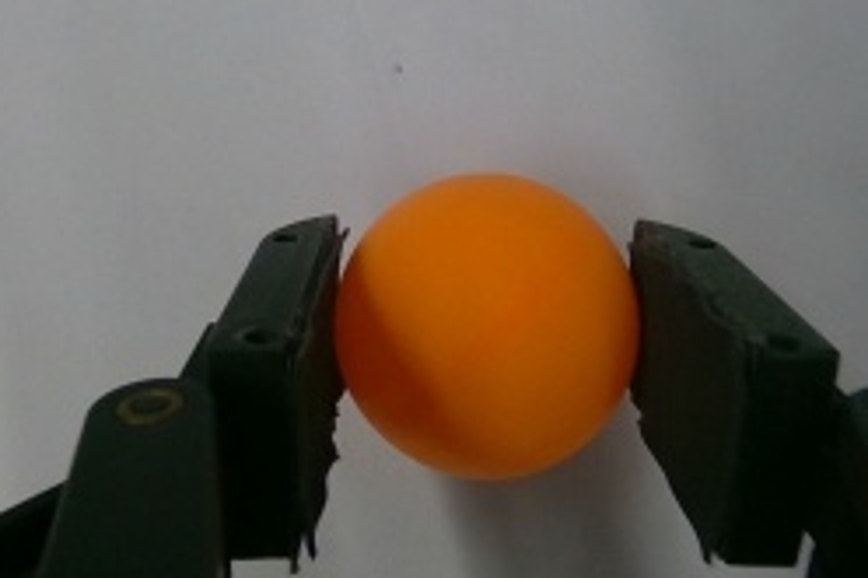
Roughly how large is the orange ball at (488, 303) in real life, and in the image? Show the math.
Physical span ≈ 3.2 cm
Edge pixels: (488, 176), (488, 478)
Span in pixels = 478 - 176 = 302 px
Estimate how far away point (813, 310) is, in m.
0.122
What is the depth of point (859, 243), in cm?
12.3
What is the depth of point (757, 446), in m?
0.066
